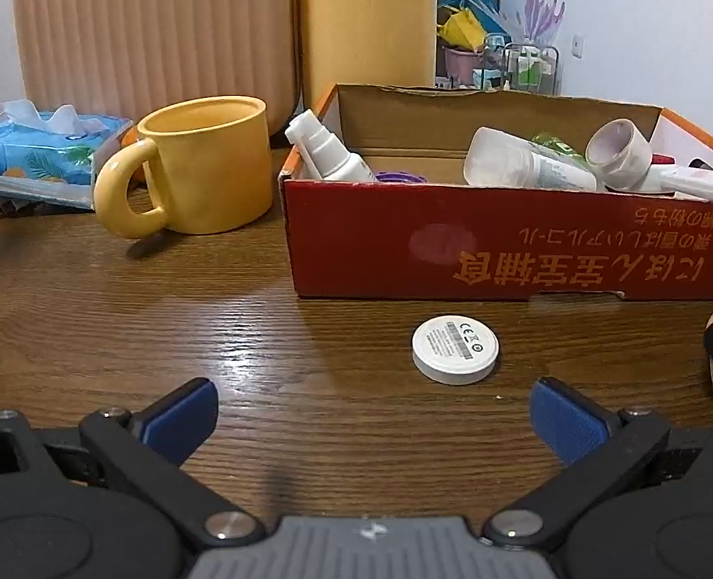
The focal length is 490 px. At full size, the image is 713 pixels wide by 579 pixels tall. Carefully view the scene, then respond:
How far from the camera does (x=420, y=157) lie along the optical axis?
1.427ft

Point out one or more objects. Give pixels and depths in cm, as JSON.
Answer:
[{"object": "round white puck", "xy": [455, 349], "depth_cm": 22.0}, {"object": "wooden table", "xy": [115, 316], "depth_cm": 25.7}, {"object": "red cardboard box", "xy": [509, 251], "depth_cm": 23.8}]

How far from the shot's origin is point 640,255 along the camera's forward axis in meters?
0.235

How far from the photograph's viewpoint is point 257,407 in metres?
0.206

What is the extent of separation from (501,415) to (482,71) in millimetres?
2296

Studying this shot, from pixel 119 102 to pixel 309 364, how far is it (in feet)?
1.198

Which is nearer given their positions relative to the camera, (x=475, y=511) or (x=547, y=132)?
(x=475, y=511)

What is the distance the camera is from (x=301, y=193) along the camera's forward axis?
0.227 meters

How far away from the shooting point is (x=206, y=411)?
0.426ft

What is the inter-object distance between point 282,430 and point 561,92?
6.598 ft

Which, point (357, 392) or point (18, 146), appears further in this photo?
point (18, 146)

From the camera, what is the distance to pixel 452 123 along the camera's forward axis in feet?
1.375

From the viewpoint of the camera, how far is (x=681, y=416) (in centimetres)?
18.6

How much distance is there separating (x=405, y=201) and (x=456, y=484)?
0.417ft

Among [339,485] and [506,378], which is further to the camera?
[506,378]

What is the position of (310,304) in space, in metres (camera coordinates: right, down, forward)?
(-0.025, 0.008, 0.266)

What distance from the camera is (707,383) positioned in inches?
7.84

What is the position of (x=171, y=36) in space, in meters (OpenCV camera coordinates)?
(-0.176, -0.233, 0.391)
